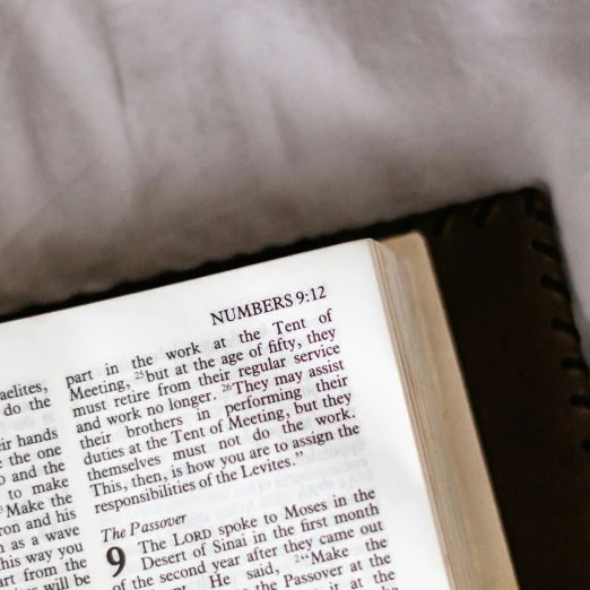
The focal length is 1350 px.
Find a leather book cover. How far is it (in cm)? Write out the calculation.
Position in the image: (529, 390)
Edge pixels: (482, 200), (583, 587)
Apparent size = sqrt((583 - 482)^2 + (587 - 200)^2) = 400 px
Actual size: about 7.5 cm
Distance = focal length * actual size / apparent size = 1350 * 7.5 / 400 = 25.3 cm
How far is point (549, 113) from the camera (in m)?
0.26
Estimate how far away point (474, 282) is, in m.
0.26
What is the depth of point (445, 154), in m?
0.26
